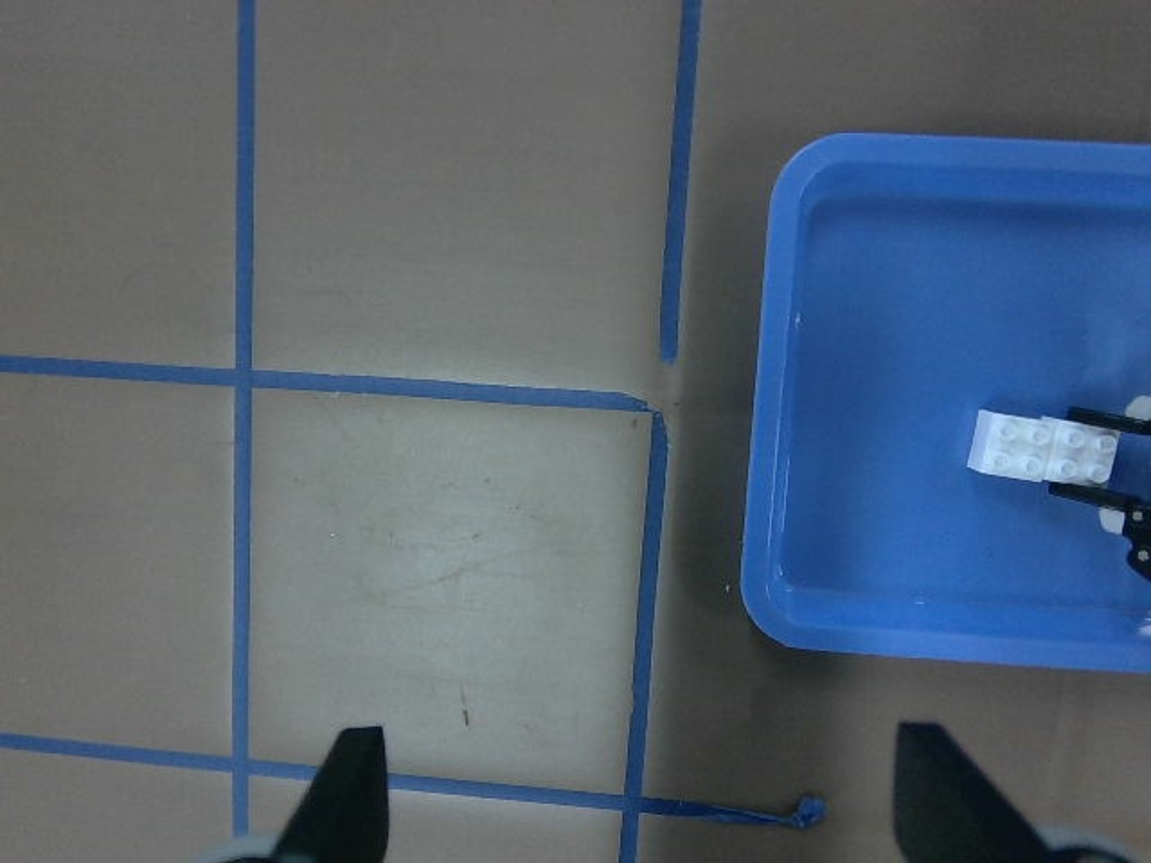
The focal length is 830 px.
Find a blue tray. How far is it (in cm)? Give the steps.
Pixel: (954, 277)
Endpoints: (945, 656), (967, 139)
Span in the image = √((967 - 945)² + (656 - 139)²) = 517 px
True span ≈ 26.4 cm
Distance from the camera = focal length · true span / span in the image = 830 · 26.4 / 517 = 42.4 cm
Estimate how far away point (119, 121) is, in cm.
46.7
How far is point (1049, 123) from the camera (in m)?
0.432
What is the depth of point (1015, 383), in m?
0.449
